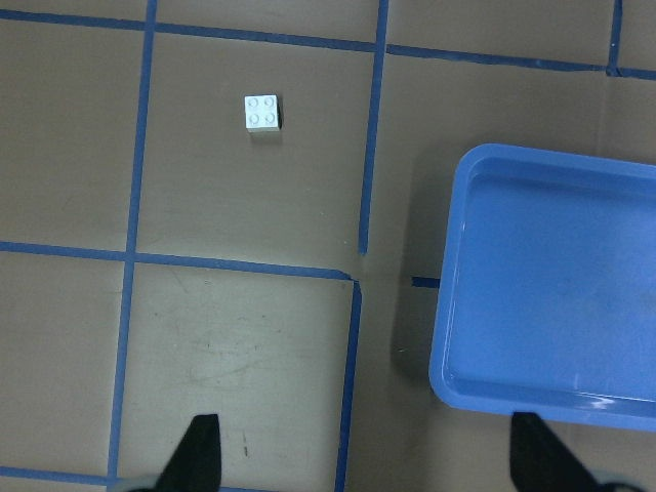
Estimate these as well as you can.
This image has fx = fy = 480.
Point x=484, y=474 lies at roughly 50.6 cm from the camera.
Along the camera's viewing axis, point x=457, y=432 is 50.5 cm out.
The camera sees point x=357, y=152 at a depth of 49.8 cm.
Relative to the camera, point x=483, y=169 sits at a depth of 48.6 cm.
Point x=248, y=452 is at a depth of 50.3 cm.
Measured point to point, point x=457, y=432 and point x=212, y=119 are 41.9 cm apart.
